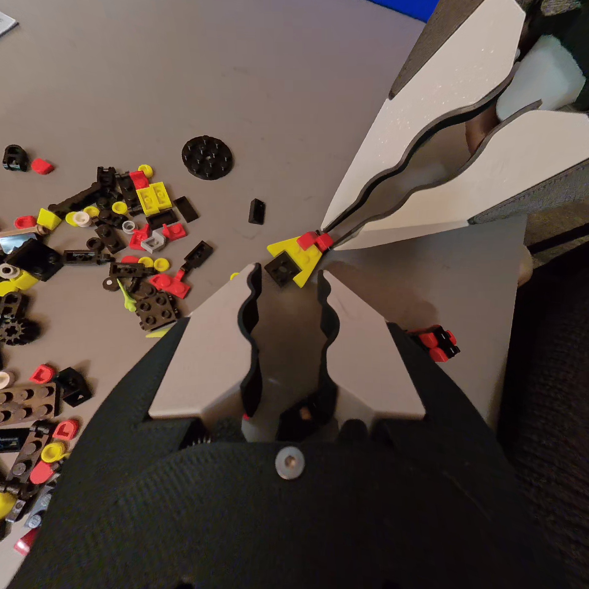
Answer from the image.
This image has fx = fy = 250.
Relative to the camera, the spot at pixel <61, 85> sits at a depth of 0.16 m.
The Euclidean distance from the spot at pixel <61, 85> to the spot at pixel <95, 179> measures 0.07 m.
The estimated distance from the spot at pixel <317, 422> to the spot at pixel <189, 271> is 0.11 m.
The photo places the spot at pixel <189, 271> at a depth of 0.15 m.
